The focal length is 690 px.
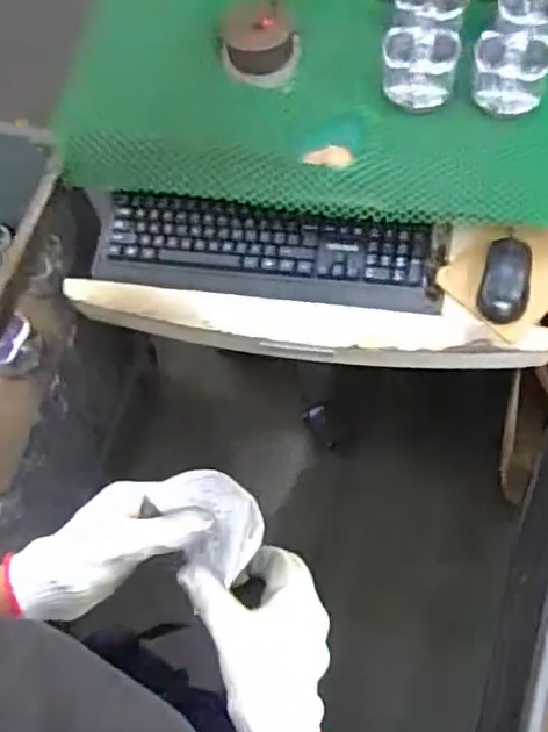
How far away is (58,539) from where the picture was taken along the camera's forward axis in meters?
0.456

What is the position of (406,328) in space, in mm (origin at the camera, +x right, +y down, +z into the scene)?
(170, -46, 875)

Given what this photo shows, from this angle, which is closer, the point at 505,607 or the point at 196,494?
the point at 196,494

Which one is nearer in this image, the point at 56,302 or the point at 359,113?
the point at 359,113

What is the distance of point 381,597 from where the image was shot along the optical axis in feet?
4.737

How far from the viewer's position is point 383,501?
5.027 ft

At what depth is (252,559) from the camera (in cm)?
46.8

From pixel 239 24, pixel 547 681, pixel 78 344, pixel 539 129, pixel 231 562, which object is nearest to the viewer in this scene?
pixel 231 562

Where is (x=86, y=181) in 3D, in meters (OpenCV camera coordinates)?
(-0.259, -0.252, 1.041)

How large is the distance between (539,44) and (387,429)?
0.868 meters

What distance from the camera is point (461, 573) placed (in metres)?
1.399

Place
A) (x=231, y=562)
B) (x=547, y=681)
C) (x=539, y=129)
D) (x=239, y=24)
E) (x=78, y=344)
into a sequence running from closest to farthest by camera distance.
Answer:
(x=231, y=562) → (x=547, y=681) → (x=539, y=129) → (x=239, y=24) → (x=78, y=344)

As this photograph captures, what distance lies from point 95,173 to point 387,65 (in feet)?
1.391

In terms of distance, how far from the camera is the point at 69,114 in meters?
1.078

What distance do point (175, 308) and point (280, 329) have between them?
0.143m

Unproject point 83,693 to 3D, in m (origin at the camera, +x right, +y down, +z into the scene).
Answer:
(-0.091, 0.156, 0.321)

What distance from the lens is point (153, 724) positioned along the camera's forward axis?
32.5 cm

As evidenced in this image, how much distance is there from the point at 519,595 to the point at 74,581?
3.644 feet

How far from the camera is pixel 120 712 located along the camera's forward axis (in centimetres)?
32.0

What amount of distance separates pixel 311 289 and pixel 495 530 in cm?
77.9

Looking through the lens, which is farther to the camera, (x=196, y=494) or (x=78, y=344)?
(x=78, y=344)

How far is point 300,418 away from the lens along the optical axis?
1611 mm

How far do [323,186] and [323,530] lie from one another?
34.57 inches
